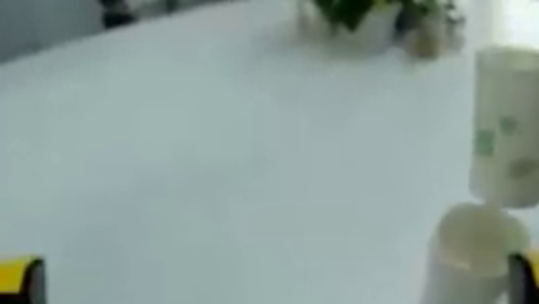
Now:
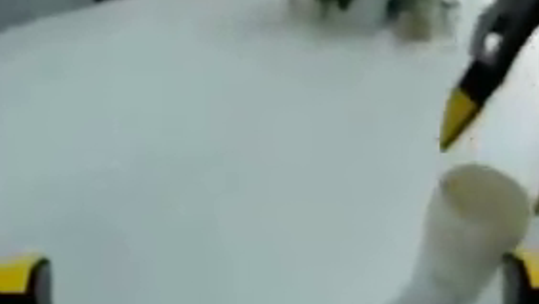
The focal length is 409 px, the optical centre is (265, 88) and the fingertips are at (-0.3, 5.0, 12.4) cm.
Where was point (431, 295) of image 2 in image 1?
out of view
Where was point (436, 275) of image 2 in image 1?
out of view
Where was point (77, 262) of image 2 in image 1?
[93, 281]
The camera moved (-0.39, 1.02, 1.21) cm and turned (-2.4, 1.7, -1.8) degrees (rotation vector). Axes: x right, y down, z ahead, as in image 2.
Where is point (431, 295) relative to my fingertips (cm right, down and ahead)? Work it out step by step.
Match in image 1: out of view, so can't triangulate
Depth ≈ 28.2 cm
Right of the camera ≈ 13.4 cm
Down from the camera ≈ 16.8 cm
From the fingertips = (right, down, depth) - fingertips = (13.4, 16.8, 28.2) - (-0.3, 5.0, 12.4) = (13.7, 11.8, 15.8) cm
Would closing now pinch that exact spot? no
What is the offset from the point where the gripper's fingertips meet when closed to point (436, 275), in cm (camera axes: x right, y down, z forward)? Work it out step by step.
Match in image 1: out of view, so can't triangulate
Depth ≈ 24.4 cm
Right of the camera ≈ 11.8 cm
Down from the camera ≈ 12.9 cm
From the fingertips = (right, down, depth) - fingertips = (11.8, 12.9, 24.4) - (-0.3, 5.0, 12.4) = (12.1, 7.9, 12.0) cm
Would closing now pinch that exact spot? no
